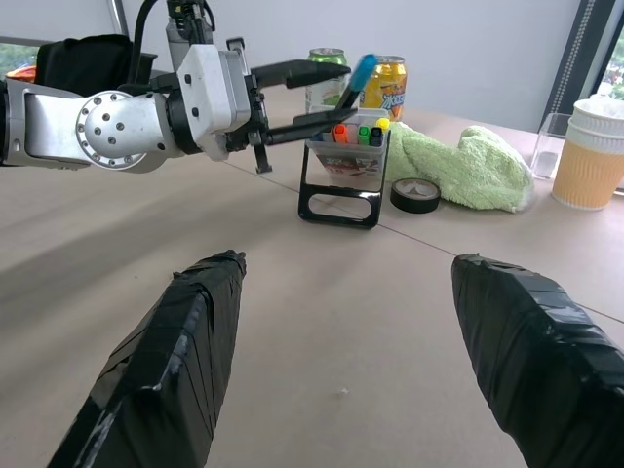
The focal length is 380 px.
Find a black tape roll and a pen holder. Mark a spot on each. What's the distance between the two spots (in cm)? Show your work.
Black tape roll: at (413, 196), depth ≈ 36.9 cm
Pen holder: at (350, 166), depth ≈ 37.3 cm
Difference across the image ≈ 6.8 cm
Depth difference = 37.3 − 36.9 = 0.4 cm
Straight-line distance = √(difference across the image² + depth difference²) = √(6.8² + 0.4²) = 6.8 cm
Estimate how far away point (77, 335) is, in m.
0.247
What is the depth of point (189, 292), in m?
0.071
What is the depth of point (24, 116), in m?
0.247
